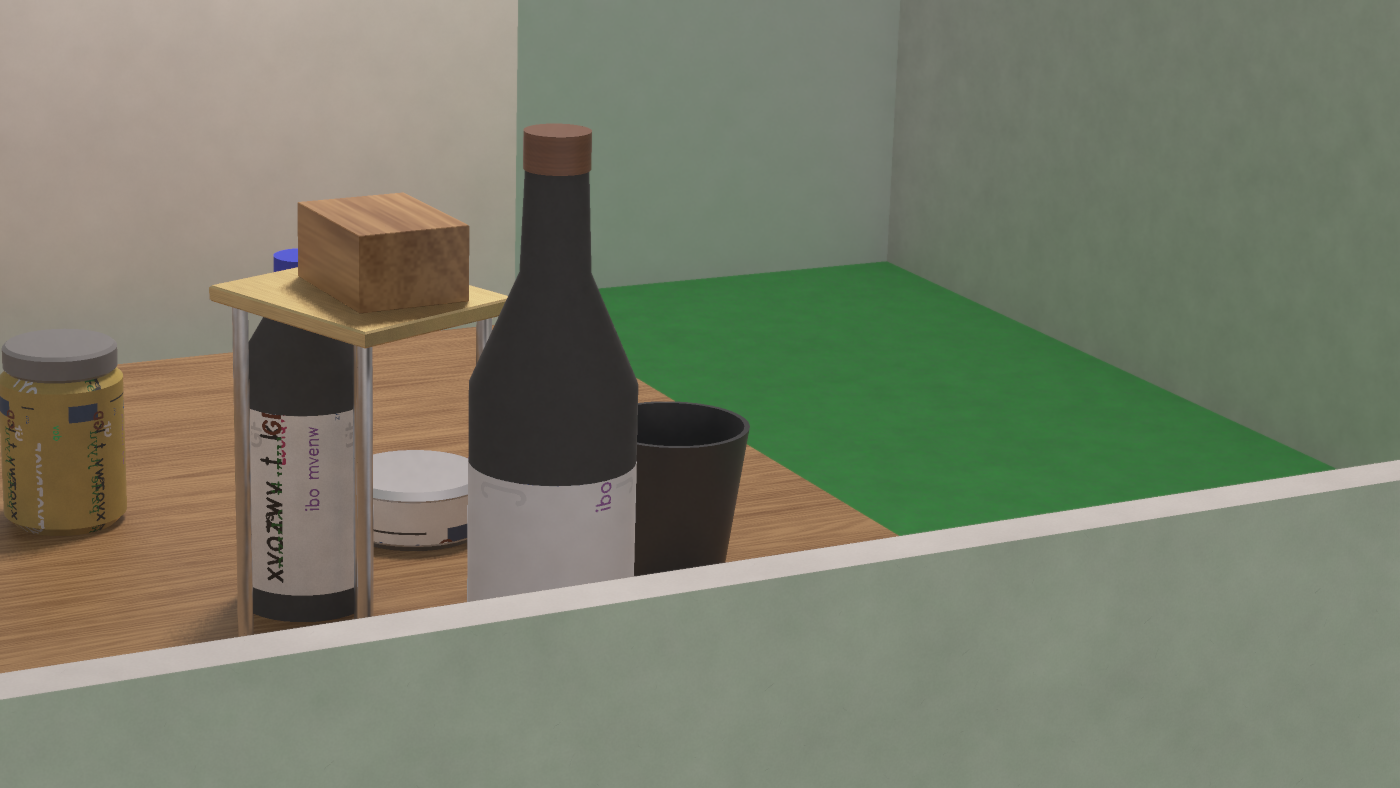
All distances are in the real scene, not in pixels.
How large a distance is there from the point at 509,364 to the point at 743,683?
301 mm

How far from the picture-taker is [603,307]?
4.048 feet

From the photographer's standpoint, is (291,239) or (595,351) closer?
(595,351)

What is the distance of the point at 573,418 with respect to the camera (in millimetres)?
1215

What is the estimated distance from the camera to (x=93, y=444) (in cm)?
156.4

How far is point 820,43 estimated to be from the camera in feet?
18.534

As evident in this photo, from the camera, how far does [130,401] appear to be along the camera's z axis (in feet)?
5.992

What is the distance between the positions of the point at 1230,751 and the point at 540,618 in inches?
12.20

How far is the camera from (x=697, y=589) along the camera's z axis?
940mm

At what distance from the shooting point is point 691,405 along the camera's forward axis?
1.542 m

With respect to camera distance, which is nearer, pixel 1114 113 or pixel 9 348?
pixel 9 348

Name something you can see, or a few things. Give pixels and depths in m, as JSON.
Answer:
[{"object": "can", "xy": [419, 500], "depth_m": 1.559}, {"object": "cup", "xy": [686, 484], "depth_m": 1.476}]

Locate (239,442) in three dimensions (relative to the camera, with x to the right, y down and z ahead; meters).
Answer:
(-0.227, 0.024, 1.372)

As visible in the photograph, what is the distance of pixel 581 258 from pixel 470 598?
166 mm

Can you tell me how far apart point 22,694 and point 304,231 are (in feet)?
1.801

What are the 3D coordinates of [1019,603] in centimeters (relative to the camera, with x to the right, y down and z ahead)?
(11.5, 7.6, 100.6)

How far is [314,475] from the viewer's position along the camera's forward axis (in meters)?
1.441

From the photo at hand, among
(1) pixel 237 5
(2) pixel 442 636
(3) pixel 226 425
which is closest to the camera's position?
(2) pixel 442 636
